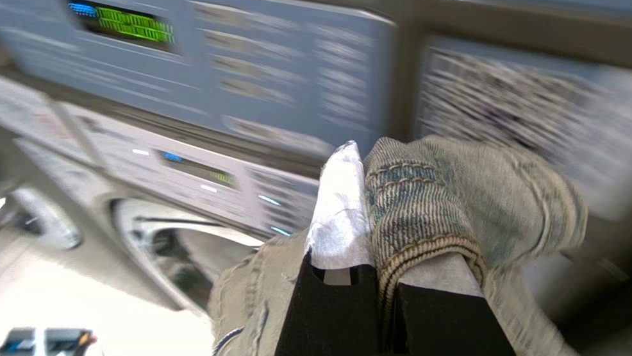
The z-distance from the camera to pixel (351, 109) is 8.5 inches.
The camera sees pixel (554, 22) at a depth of 5.6 inches.
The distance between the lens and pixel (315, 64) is 7.8 inches.
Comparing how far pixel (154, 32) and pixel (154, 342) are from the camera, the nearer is pixel (154, 32).
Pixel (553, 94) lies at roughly 6.6 inches from the camera.
